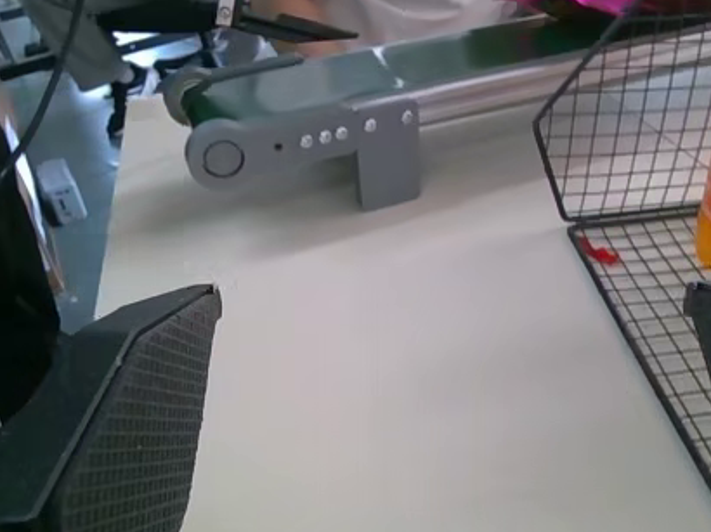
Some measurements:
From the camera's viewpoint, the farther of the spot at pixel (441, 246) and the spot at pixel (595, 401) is the spot at pixel (441, 246).
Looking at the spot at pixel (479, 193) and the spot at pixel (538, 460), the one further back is the spot at pixel (479, 193).
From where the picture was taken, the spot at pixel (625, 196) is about forty-three centimetres away.
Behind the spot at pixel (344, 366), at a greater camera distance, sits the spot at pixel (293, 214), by twelve centimetres.
